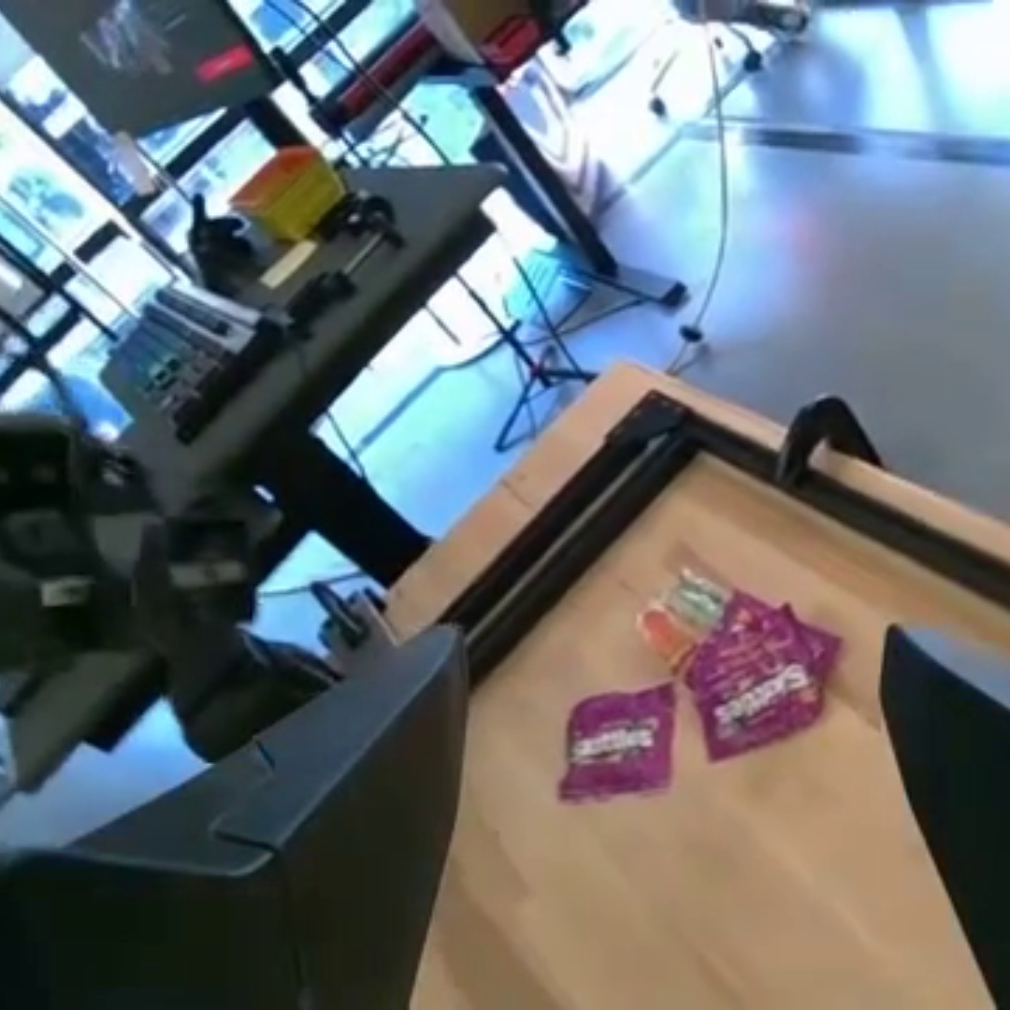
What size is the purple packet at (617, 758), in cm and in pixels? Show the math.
True span ≈ 6.8 cm
Edges: (617, 694), (617, 795)
Apparent span = 795 − 694 = 101 px
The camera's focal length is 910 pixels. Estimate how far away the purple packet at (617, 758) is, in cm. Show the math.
Distance from the camera = focal length × true span ÷ apparent span = 910 × 6.8 ÷ 101 = 61.3 cm
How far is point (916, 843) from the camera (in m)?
0.45
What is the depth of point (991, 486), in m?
1.65
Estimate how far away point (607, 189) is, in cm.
329.8
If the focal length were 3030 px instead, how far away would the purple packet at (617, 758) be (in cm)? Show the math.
Distance from the camera = focal length × true span ÷ apparent span = 3030 × 6.8 ÷ 101 = 204.0 cm
